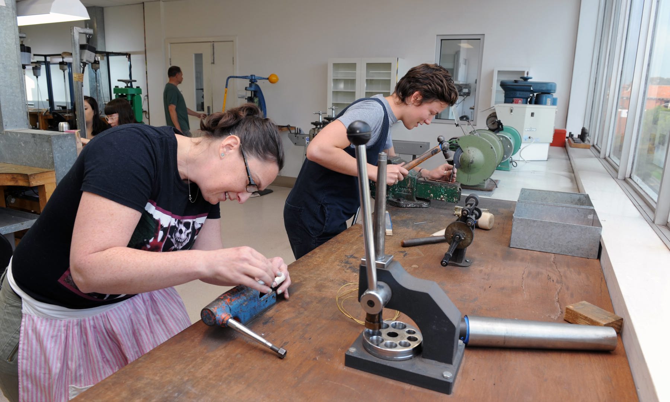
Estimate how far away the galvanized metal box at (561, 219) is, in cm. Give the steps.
Edges: (513, 216), (602, 228)
Physical size ≈ 29.9 cm
Size in pixels = √((602 - 513)² + (228 - 216)²) = 90 px
Focal length ≈ 440 px
Depth = focal length × physical size / size in pixels = 440 × 29.9 / 90 = 146.2 cm
